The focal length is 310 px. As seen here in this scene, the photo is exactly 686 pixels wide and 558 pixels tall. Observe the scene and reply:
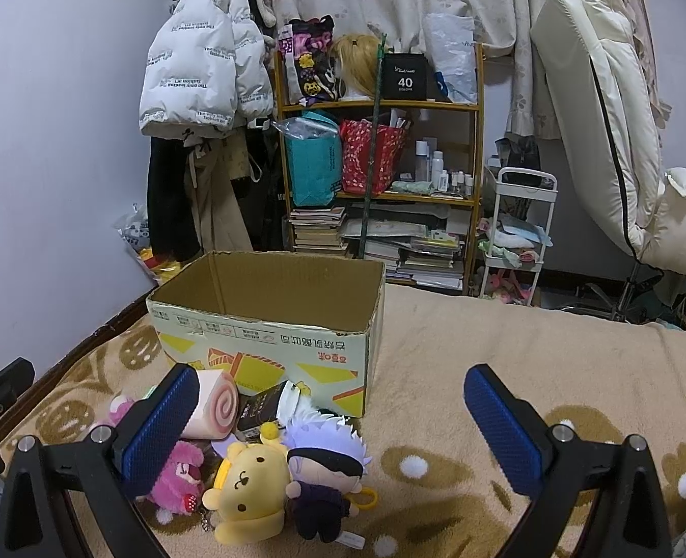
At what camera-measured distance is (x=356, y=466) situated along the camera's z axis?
0.221 meters

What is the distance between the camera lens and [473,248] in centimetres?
104.4

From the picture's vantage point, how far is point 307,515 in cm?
17.7

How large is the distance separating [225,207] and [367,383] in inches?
38.74

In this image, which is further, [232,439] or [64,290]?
[64,290]

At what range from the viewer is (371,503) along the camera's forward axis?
212 millimetres

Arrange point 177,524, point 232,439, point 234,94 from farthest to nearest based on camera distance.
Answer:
point 234,94, point 232,439, point 177,524

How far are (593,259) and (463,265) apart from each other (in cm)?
71.6

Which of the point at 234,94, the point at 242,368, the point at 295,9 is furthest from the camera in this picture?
the point at 295,9

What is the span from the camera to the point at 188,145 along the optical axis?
2.919 feet

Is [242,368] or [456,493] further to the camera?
[242,368]

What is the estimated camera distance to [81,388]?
1.047 ft

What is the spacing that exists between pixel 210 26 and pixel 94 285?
1.007m

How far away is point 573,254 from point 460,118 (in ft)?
2.600

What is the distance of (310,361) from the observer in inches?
10.72

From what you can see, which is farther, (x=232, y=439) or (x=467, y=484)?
(x=232, y=439)

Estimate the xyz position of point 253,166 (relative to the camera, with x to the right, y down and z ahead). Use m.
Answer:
(-0.346, -0.438, 1.140)

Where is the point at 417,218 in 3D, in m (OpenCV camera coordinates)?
(0.275, -0.222, 1.123)

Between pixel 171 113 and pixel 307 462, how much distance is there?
81.7cm

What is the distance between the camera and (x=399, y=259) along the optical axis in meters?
1.159

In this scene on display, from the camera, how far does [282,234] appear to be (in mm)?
1210

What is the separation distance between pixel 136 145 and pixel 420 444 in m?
1.350

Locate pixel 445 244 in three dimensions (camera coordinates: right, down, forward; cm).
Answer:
(37.0, -12.2, 108.4)
